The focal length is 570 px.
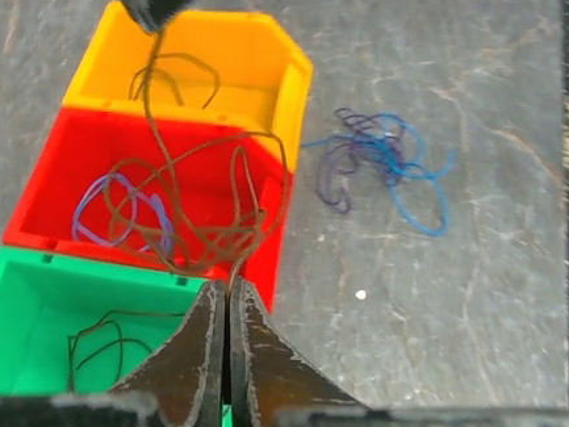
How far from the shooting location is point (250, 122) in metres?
0.41

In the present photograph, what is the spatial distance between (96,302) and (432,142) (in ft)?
1.04

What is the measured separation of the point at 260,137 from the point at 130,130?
98 mm

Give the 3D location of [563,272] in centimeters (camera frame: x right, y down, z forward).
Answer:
(21.3, 4.6, 45.3)

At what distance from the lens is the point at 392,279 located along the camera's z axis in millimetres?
442

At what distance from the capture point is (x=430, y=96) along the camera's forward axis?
1.771 ft

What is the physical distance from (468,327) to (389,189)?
0.13 metres

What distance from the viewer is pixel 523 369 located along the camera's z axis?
41.1 centimetres

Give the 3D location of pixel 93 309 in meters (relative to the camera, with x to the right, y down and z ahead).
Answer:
(-0.136, 0.068, 0.391)

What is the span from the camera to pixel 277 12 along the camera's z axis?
0.59 meters

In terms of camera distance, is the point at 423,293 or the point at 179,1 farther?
the point at 423,293

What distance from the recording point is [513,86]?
552 millimetres

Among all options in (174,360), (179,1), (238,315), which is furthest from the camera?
(179,1)

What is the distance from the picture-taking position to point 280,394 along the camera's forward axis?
0.08m

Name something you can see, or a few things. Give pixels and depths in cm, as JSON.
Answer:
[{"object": "red bin", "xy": [66, 176], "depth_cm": 41.4}]

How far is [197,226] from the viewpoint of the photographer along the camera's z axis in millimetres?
451

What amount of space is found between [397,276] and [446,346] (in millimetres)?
62

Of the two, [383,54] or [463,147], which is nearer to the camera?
[463,147]
